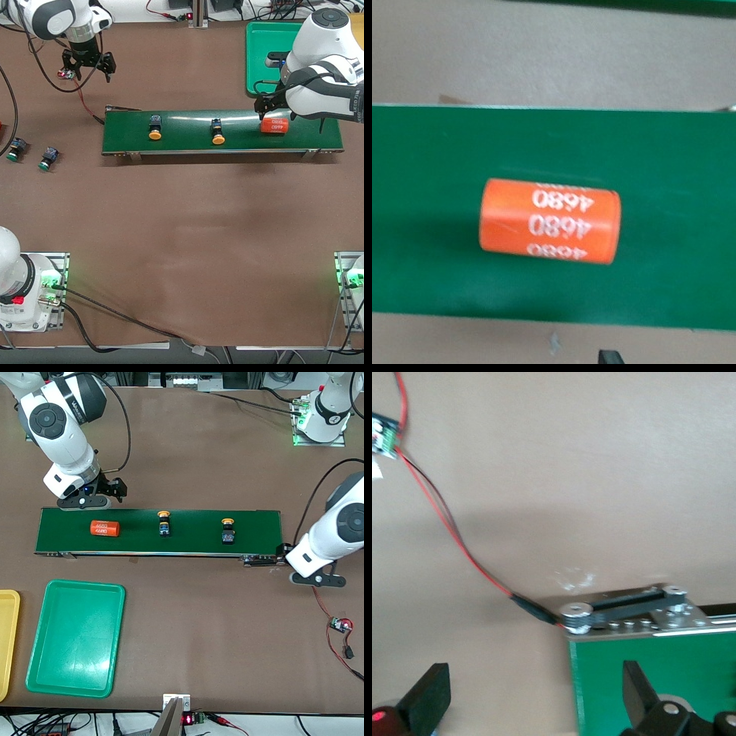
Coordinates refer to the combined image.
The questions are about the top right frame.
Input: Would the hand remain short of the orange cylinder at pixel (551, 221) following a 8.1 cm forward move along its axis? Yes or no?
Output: no
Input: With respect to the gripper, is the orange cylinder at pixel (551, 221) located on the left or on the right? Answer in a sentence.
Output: With respect to the fingers, the orange cylinder at pixel (551, 221) is located on the right.
